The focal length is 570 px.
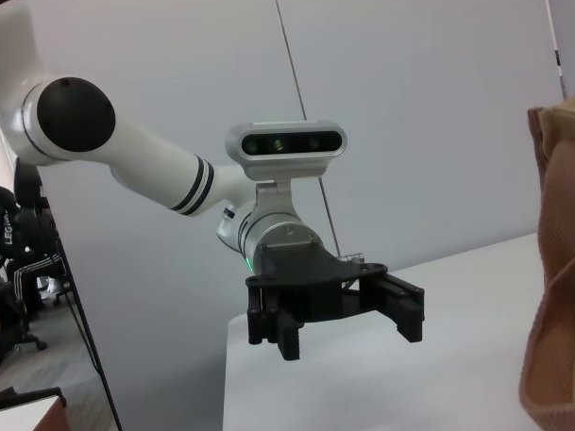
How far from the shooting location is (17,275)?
4547 mm

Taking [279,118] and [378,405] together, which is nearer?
[378,405]

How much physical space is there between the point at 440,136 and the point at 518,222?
0.192 metres

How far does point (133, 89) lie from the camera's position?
2.726 feet

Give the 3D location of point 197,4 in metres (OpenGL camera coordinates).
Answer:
(-0.128, 0.303, -0.827)

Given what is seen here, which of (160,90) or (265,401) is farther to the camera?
(160,90)

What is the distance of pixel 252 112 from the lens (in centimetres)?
85.4

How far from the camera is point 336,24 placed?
2.794 feet

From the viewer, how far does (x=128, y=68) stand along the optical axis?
82.7 centimetres

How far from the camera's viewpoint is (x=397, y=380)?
1.742ft

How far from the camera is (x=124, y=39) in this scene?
0.822m

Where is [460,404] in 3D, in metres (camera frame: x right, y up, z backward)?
(0.140, -0.153, -0.464)

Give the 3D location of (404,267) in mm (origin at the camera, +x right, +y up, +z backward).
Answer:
(187, -83, -910)

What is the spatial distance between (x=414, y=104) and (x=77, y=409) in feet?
7.682

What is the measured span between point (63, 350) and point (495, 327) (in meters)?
3.529

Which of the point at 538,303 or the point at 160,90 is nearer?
the point at 538,303

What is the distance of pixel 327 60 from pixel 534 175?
38.1cm

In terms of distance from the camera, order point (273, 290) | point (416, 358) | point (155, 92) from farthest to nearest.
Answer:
1. point (155, 92)
2. point (416, 358)
3. point (273, 290)

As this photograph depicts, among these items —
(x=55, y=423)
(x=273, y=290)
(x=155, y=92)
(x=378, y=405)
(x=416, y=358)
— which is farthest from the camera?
(x=55, y=423)

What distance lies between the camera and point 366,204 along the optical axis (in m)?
0.892

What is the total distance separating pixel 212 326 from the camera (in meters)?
0.891

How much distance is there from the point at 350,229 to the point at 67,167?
1.415 feet

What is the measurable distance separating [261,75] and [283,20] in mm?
87
